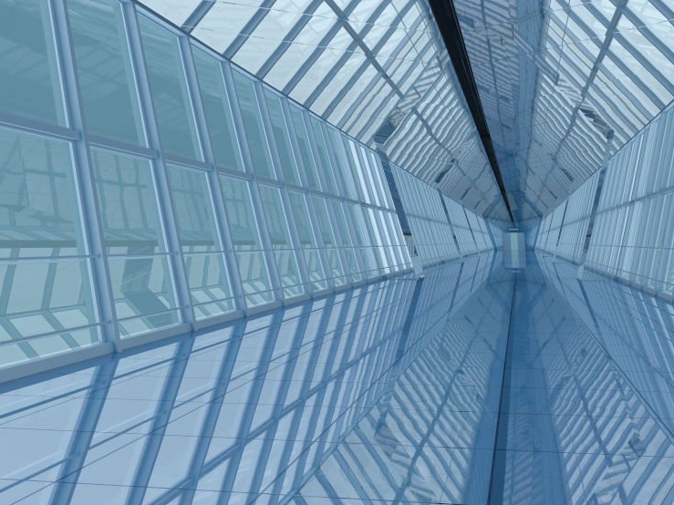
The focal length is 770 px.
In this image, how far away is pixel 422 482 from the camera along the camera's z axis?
13.6ft

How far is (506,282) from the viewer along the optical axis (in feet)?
74.7

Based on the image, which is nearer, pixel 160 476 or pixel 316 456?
pixel 160 476

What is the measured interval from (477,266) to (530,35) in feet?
89.4

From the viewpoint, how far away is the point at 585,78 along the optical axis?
1383 centimetres

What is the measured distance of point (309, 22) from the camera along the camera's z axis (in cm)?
1011

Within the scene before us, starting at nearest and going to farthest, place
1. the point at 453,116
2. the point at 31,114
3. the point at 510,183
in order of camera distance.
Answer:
the point at 453,116 → the point at 510,183 → the point at 31,114

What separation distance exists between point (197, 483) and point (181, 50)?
9.92 m

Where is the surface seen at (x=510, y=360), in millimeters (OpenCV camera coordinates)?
(1653, 971, 7992)

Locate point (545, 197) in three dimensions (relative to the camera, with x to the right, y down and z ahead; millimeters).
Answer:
(14789, -3699, 55929)

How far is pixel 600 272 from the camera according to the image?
2345 cm

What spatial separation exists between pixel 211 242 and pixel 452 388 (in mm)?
25250

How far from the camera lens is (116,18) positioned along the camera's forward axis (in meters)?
39.4

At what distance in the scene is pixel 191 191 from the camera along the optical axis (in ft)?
107

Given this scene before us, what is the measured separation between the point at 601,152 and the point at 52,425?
27250mm

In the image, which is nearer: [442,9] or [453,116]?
[442,9]

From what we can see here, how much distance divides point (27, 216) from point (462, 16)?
34.7m

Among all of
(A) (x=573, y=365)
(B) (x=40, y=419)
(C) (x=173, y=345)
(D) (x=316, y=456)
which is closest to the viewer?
(D) (x=316, y=456)

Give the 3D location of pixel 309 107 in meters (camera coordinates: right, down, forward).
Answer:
(-0.74, -3.64, 20.08)

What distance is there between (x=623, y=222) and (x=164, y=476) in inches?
833

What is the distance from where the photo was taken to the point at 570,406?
5861 millimetres

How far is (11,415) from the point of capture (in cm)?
575

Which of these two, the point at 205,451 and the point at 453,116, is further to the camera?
the point at 453,116
